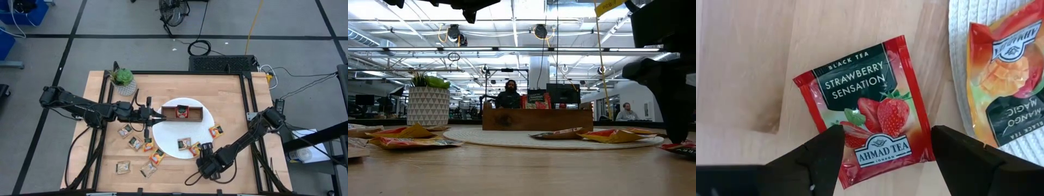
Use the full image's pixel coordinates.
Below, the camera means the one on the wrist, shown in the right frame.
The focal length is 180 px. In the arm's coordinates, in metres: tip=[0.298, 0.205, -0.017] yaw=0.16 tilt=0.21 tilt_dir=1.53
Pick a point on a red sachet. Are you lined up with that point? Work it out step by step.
Red sachet: pixel (867, 109)
Where the gripper would land: (887, 128)
Offset right in the picture ≈ -0.014 m
Offset up in the picture ≈ 0.016 m
Picture right, in the arm's axes = (cos(yaw), sin(yaw)) = (cos(0.16), sin(0.16)) = (0.987, 0.159)
Picture up, in the arm's axes = (-sin(yaw), cos(yaw)) = (-0.159, 0.987)
Move = offset right × picture right + offset up × picture up = -0.014 × (0.987, 0.159) + 0.016 × (-0.159, 0.987) = (-0.016, 0.014) m
Target = tip + move = (0.298, 0.205) + (-0.016, 0.014) = (0.282, 0.219) m
Distance to move = √((-0.016)² + 0.014²) = 0.021 m
Lined up (within 0.02 m)? 0.021 ≥ 0.02, so no
